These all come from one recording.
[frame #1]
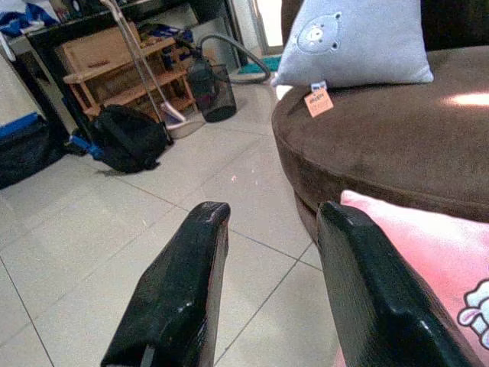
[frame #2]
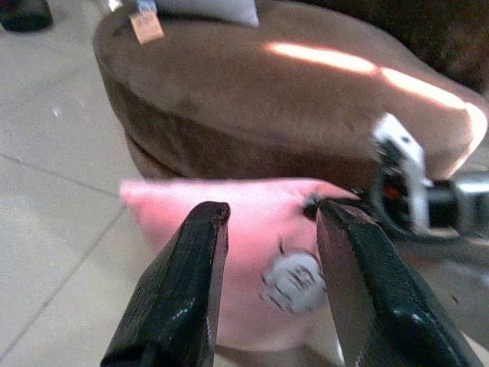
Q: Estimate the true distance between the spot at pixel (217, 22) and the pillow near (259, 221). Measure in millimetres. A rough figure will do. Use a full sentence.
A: The actual distance between the spot at pixel (217, 22) and the pillow near (259, 221) is close to 372 millimeters.
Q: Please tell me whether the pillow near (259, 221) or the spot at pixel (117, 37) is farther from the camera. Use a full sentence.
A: Out of the pillow near (259, 221) and the spot at pixel (117, 37), the one further from the camera is the spot at pixel (117, 37).
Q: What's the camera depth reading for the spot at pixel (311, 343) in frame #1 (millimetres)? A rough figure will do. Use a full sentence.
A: The depth at the spot at pixel (311, 343) in frame #1 is 628 millimeters.
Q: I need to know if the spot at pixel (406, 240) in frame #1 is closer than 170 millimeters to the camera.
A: No
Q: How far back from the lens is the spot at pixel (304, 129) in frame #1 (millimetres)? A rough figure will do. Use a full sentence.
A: The distance from the camera to the spot at pixel (304, 129) in frame #1 comes out to 584 millimeters.
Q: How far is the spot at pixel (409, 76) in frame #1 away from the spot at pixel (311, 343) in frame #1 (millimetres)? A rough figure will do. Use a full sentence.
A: Measured in 3D, the distance from the spot at pixel (409, 76) in frame #1 to the spot at pixel (311, 343) in frame #1 is 537 millimeters.
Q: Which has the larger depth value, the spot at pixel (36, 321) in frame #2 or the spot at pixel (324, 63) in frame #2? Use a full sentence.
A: Between the spot at pixel (36, 321) in frame #2 and the spot at pixel (324, 63) in frame #2, the more distant from the lens is the spot at pixel (36, 321) in frame #2.
